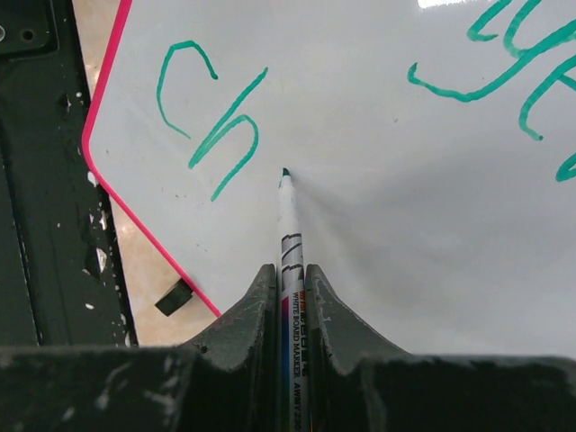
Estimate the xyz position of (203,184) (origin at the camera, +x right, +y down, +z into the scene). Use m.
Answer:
(-0.046, -0.017, 0.218)

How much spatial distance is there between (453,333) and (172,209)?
0.173 m

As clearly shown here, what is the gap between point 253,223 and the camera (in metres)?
0.212

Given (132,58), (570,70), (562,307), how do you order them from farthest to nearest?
1. (132,58)
2. (562,307)
3. (570,70)

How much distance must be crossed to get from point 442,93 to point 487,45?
0.020 m

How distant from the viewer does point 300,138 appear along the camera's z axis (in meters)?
0.171

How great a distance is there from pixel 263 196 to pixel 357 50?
8.5 cm

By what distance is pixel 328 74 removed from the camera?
15.2cm

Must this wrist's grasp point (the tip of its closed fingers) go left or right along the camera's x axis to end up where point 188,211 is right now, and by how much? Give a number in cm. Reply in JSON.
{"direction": "left", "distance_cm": 6.2}

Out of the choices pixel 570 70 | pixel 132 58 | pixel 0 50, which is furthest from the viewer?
pixel 0 50

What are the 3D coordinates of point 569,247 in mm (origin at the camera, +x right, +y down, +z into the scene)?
(101, 11, 134)

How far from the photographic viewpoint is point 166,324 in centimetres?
29.8

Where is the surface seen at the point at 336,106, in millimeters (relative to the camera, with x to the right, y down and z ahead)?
(20, -44, 156)

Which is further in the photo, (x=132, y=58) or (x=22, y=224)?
(x=22, y=224)

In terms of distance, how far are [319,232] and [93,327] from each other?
20.6 centimetres

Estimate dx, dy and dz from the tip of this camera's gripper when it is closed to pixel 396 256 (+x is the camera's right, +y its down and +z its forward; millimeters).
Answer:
(46, -3, 25)

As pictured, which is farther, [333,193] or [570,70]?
[333,193]

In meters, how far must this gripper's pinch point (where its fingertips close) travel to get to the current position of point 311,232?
0.047

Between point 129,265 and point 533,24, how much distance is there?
0.930 feet

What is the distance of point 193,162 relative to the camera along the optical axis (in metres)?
0.215

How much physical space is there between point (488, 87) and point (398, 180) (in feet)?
0.154

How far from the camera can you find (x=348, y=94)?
15.1 centimetres

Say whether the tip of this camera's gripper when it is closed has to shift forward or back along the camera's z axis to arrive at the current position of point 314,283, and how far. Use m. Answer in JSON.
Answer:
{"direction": "back", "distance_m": 0.034}

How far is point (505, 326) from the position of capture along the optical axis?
0.161m

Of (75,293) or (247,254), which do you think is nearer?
(247,254)

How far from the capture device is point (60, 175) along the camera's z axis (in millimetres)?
294

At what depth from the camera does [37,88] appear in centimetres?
29.4
